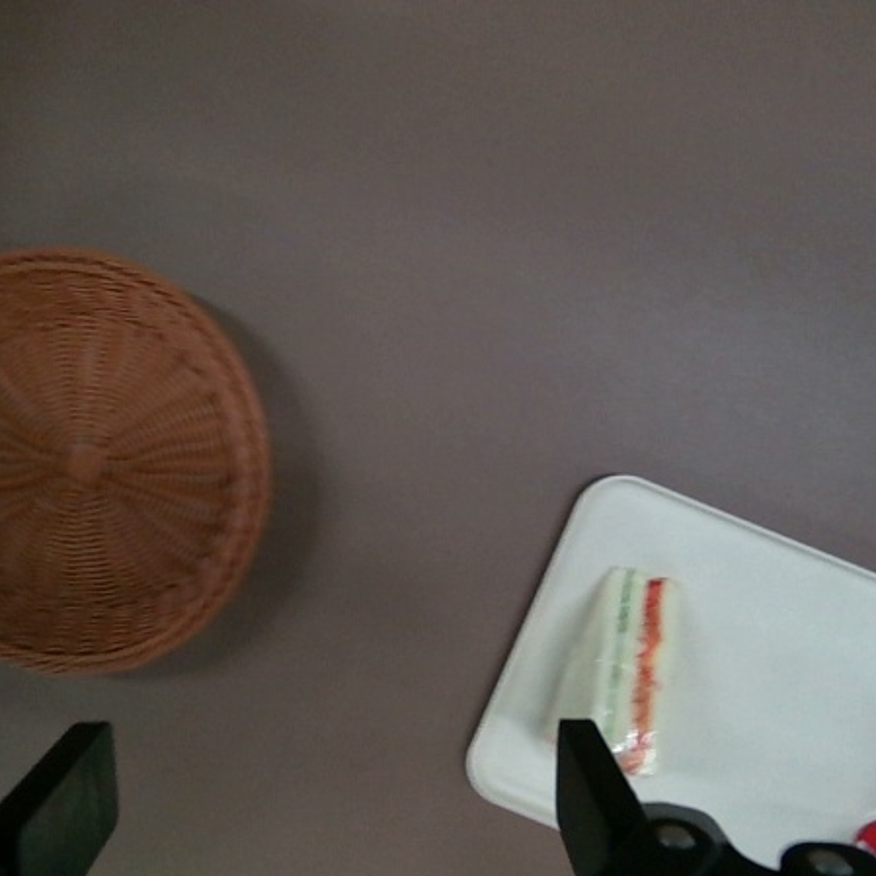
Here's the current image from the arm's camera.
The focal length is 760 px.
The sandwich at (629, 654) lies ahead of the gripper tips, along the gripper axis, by 14.5 inches.
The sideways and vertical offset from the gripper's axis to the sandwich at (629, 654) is 6.4 inches right and 5.5 inches down.
